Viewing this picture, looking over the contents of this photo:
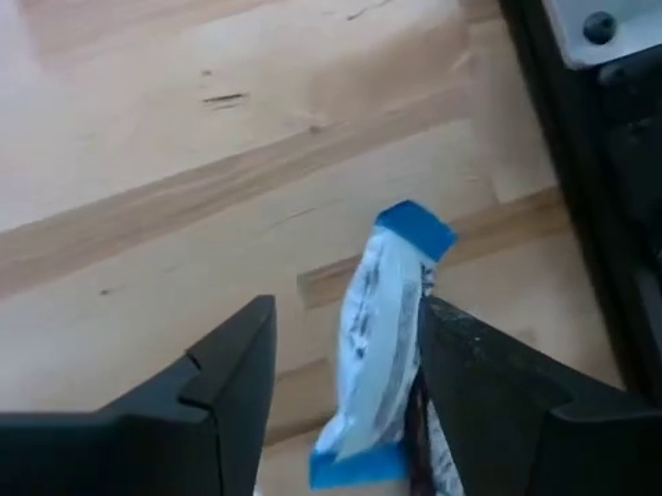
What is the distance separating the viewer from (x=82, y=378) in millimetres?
141

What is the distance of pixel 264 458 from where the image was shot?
147mm

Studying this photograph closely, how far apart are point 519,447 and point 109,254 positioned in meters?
0.127

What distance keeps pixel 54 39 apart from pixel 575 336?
198 millimetres

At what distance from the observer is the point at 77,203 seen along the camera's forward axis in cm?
13.9

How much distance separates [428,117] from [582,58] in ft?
0.151

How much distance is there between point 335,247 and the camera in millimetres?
147

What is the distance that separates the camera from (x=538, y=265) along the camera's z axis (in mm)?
154

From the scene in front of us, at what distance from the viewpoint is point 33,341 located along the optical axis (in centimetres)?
13.9

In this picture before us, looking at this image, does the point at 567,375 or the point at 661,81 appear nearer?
the point at 567,375

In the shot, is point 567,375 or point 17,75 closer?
point 567,375

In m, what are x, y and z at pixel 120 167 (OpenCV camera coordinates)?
(-0.068, -0.026, 0.140)

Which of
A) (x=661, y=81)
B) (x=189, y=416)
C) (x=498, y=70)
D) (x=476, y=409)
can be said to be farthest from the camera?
(x=498, y=70)

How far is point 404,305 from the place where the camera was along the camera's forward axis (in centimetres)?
12.9

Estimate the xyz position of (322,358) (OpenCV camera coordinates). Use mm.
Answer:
(-3, 36, 148)

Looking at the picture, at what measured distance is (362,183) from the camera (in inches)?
5.81

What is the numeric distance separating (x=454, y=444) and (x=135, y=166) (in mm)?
120
